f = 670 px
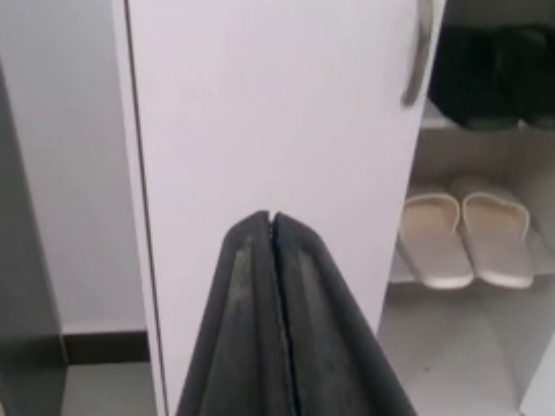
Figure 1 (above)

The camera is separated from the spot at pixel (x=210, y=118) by 0.523 meters.
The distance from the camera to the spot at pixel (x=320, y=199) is 0.587 meters.
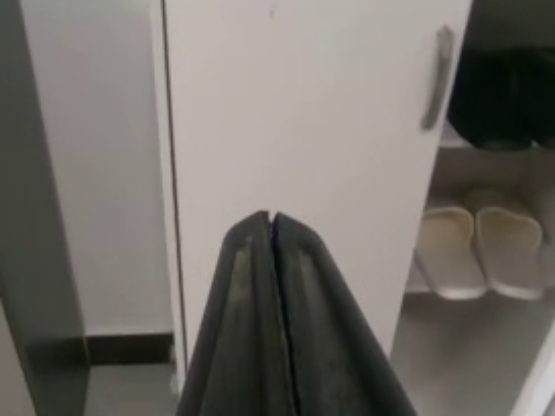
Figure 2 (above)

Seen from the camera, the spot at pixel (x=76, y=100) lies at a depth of 0.798 meters.
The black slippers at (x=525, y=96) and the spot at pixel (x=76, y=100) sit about 0.497 meters from each other.
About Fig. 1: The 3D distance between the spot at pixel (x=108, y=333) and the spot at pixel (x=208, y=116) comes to 0.580 meters.
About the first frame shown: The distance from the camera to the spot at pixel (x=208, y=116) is 0.522 meters.
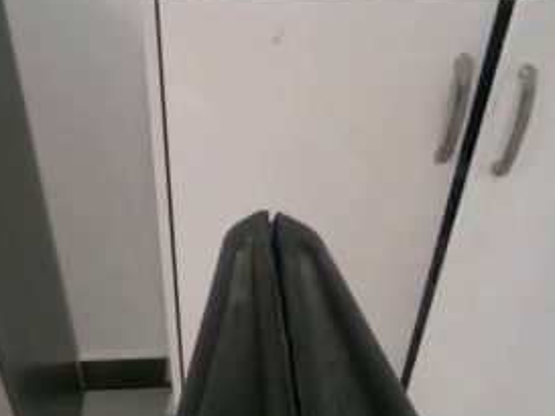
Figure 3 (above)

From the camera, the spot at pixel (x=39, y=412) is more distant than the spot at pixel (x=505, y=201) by 0.155 meters.
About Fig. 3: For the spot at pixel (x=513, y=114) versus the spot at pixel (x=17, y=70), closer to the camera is the spot at pixel (x=513, y=114).
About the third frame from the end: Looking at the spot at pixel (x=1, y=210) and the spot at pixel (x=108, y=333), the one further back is the spot at pixel (x=108, y=333).
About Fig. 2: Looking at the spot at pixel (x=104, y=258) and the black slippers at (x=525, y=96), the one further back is the spot at pixel (x=104, y=258).
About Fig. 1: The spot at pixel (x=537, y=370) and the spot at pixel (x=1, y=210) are 0.634 meters apart.
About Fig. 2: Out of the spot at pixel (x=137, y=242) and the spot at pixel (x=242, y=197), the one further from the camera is the spot at pixel (x=137, y=242).
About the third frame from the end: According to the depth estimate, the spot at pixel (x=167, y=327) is 0.649 meters from the camera.
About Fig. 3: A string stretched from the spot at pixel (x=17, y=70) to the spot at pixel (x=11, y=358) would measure 0.306 meters.
